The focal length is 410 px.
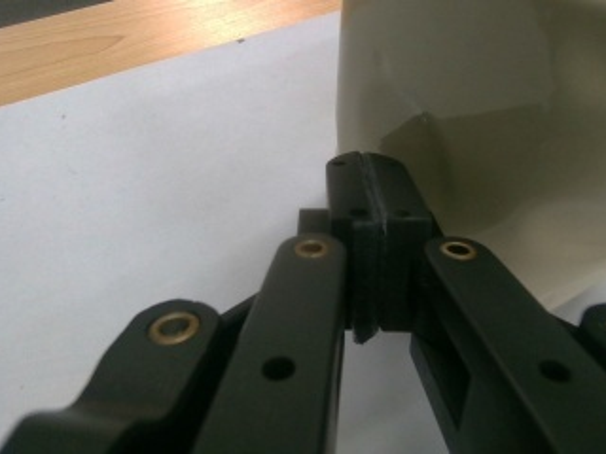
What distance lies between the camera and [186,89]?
19.1cm

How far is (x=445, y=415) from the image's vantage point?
0.07 metres

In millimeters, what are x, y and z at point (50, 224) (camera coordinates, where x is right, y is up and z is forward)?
(-91, 1, 156)

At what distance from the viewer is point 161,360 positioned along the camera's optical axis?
59mm

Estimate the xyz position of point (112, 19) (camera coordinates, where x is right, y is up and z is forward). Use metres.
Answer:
(-0.115, 0.127, 0.258)

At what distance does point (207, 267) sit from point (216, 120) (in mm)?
71

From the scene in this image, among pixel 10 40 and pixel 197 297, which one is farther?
pixel 10 40

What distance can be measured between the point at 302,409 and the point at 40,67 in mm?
261

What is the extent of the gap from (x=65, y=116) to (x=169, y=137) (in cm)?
4.9

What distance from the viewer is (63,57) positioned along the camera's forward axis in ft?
0.79

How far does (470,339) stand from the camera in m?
0.06

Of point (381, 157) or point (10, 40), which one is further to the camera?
point (10, 40)

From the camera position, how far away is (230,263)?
144mm

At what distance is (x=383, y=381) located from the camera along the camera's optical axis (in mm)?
122

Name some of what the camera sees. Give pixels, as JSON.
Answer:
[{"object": "cup", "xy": [546, 122]}]

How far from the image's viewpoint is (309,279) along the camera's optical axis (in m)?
0.07

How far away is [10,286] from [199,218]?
2.54 inches

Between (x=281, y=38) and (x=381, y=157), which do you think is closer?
(x=381, y=157)
